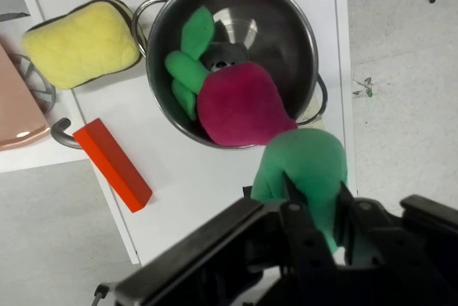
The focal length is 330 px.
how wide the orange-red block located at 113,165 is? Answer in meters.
Around 0.028 meters across.

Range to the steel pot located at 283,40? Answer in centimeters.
The steel pot located at 283,40 sits about 25.0 centimeters away.

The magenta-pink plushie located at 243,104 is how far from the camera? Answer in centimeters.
Looks like 21.6 centimeters.

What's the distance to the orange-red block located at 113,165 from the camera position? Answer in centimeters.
Approximately 29.4 centimeters.

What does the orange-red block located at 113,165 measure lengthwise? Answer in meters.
About 0.089 meters, I think.

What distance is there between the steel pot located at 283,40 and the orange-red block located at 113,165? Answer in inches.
Around 7.2 inches.

